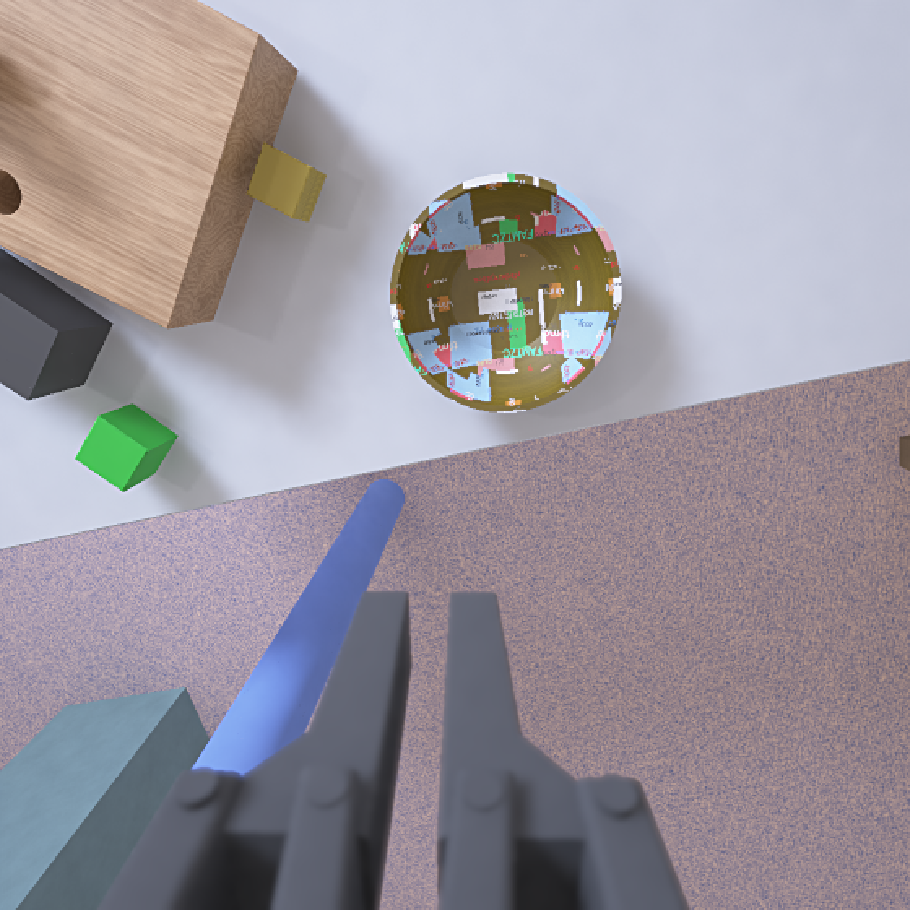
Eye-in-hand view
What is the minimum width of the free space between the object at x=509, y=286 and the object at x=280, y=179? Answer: Approximately 7.0 centimetres
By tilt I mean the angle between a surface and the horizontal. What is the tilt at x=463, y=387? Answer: Approximately 60°
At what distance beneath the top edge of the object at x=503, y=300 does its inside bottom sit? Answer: Approximately 3.8 centimetres
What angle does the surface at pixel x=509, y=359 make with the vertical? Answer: Approximately 47°
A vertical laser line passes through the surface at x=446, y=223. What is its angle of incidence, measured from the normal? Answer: Approximately 54°
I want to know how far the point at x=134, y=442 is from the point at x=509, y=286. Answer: Approximately 28.2 centimetres
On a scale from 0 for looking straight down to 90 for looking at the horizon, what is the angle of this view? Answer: Approximately 19°
